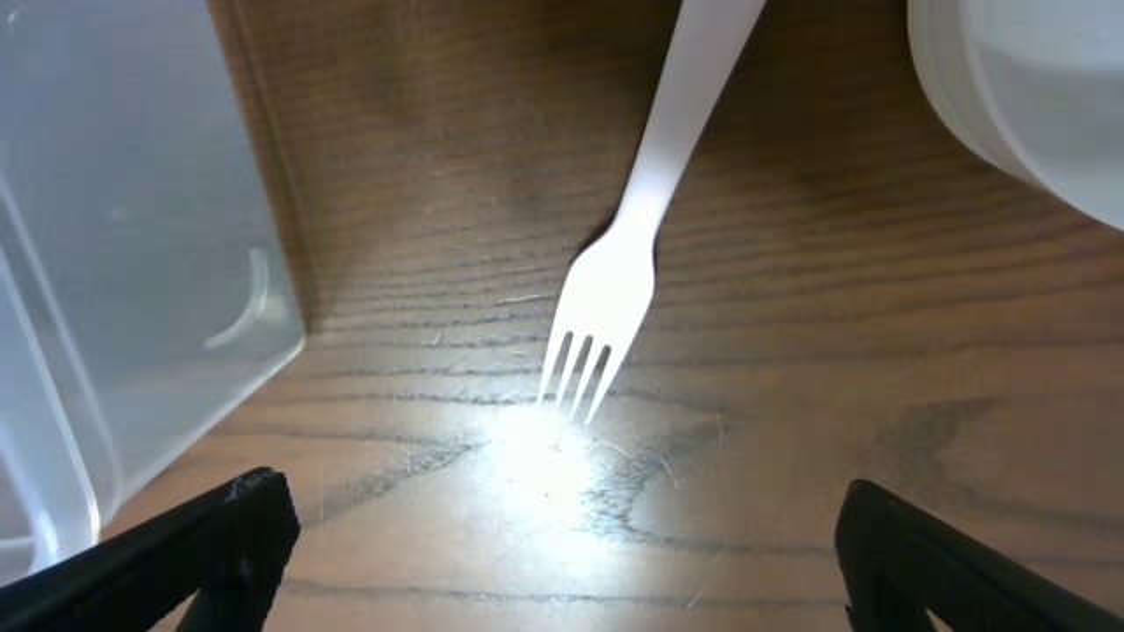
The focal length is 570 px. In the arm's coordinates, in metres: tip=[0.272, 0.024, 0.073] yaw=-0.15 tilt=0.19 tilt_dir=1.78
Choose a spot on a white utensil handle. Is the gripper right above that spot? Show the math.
White utensil handle: pixel (696, 76)
Spot straight below the gripper: (577, 358)
Gap right in the picture ≈ 0.030 m
Gap up in the picture ≈ 0.080 m
Picture right, in the arm's axes = (cos(yaw), sin(yaw)) = (cos(-0.15), sin(-0.15)) = (0.989, -0.149)
Picture up, in the arm's axes = (-sin(yaw), cos(yaw)) = (0.149, 0.989)
Move = gap right · picture right + gap up · picture up = 0.030 · (0.989, -0.149) + 0.080 · (0.149, 0.989) = (0.042, 0.075) m
Goal = tip + move = (0.272, 0.024) + (0.042, 0.075) = (0.314, 0.099) m
Distance to move = √(0.042² + 0.075²) = 0.086 m
Lined up (within 0.02 m)? 0.086 ≥ 0.02, so no
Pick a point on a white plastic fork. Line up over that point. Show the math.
White plastic fork: pixel (610, 280)
Spot straight below the gripper: (577, 358)
Gap right in the picture ≈ 0.009 m
Gap up in the picture ≈ 0.026 m
Picture right, in the arm's axes = (cos(yaw), sin(yaw)) = (cos(-0.15), sin(-0.15)) = (0.989, -0.149)
Picture up, in the arm's axes = (-sin(yaw), cos(yaw)) = (0.149, 0.989)
Move = gap right · picture right + gap up · picture up = 0.009 · (0.989, -0.149) + 0.026 · (0.149, 0.989) = (0.013, 0.024) m
Goal = tip + move = (0.272, 0.024) + (0.013, 0.024) = (0.285, 0.048) m
Distance to move = √(0.013² + 0.024²) = 0.027 m
Already lined up (within 0.02 m)? 0.027 ≥ 0.02, so no
